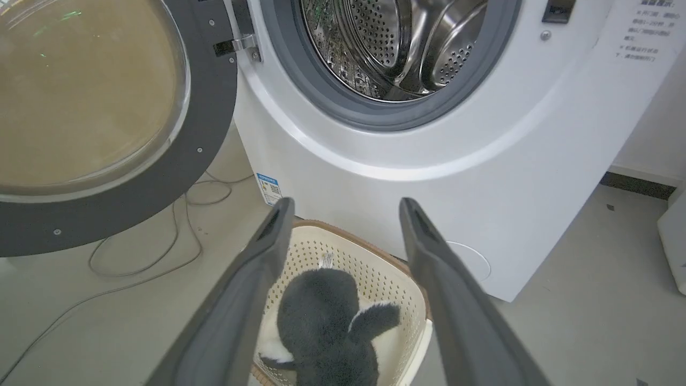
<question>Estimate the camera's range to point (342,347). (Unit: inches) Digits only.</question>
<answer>14.8</answer>
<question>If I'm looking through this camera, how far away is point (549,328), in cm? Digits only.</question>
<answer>46.8</answer>
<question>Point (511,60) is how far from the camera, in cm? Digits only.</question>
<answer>27.8</answer>
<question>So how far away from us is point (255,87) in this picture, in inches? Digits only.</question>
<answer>18.9</answer>
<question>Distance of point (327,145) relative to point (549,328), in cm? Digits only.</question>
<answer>52.7</answer>
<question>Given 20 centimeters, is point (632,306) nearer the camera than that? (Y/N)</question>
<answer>N</answer>
